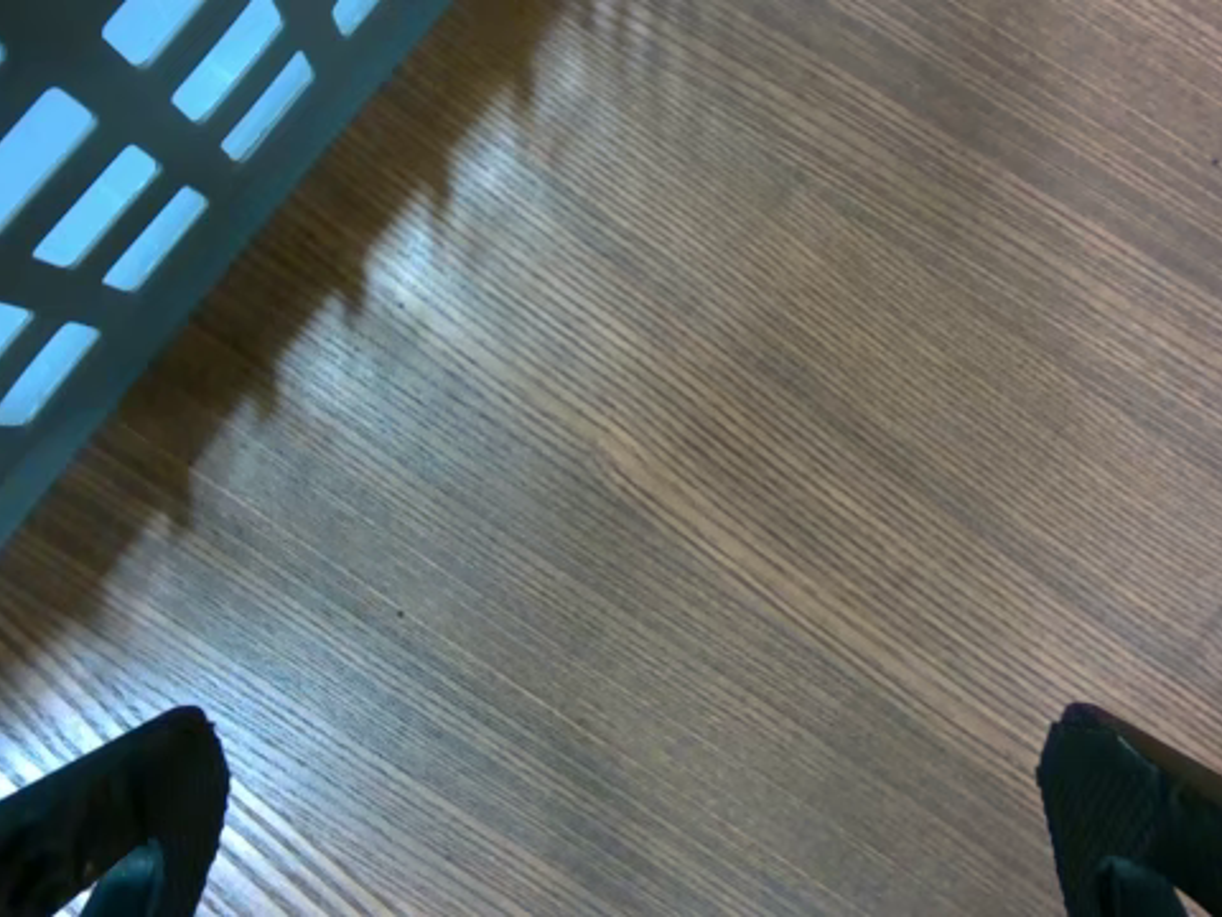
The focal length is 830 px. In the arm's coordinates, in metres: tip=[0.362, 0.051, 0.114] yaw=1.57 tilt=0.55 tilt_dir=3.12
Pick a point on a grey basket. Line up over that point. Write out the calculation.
Grey basket: at (72, 141)
Where the gripper would land: (630, 630)
Gap right in the image ~ -0.095 m
Gap up in the image ~ 0.090 m
Image right, in the arm's axes = (cos(yaw), sin(yaw)) = (cos(1.57), sin(1.57)) = (0.001, 1.000)
Image up, in the arm's axes = (-sin(yaw), cos(yaw)) = (-1.000, 0.001)
Move = gap right * image right + gap up * image up = -0.095 * (0.001, 1.000) + 0.090 * (-1.000, 0.001) = (-0.090, -0.095) m
Target = tip + move = (0.362, 0.051) + (-0.090, -0.095) = (0.272, -0.044) m
Distance to move = sqrt((-0.090)**2 + (-0.095)**2) = 0.131 m
Lined up to begin with (within 0.02 m)? 0.131 >= 0.02, so no
